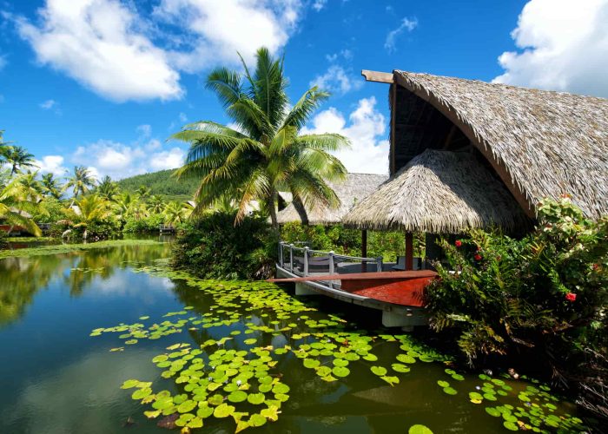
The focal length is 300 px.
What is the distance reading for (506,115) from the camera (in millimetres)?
6398

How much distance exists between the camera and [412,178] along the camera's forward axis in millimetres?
6352

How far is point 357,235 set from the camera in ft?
49.5

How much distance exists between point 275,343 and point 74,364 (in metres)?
3.28

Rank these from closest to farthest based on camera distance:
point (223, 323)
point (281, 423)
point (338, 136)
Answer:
point (281, 423), point (223, 323), point (338, 136)

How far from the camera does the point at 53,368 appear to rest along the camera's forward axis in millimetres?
4789

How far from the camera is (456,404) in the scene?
3762 millimetres

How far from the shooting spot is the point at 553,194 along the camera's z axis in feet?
16.9

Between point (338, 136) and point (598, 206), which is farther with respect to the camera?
point (338, 136)

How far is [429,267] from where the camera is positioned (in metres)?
7.74

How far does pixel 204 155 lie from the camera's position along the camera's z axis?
1073 cm

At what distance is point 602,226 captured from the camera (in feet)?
12.3

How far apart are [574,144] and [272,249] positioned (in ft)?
28.5

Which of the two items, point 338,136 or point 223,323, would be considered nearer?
point 223,323

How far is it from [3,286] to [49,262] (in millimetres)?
5372

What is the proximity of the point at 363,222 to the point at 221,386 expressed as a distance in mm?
4119

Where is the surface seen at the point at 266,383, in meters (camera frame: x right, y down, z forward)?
(-0.52, 2.29, 4.13)

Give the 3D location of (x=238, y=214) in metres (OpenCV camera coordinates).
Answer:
(-2.16, -0.07, 9.88)

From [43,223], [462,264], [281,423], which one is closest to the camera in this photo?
[281,423]

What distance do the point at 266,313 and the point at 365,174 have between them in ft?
43.8

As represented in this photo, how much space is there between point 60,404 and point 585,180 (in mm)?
8865

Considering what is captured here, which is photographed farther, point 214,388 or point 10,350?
point 10,350

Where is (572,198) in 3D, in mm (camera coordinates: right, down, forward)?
(4653, -323, 5195)
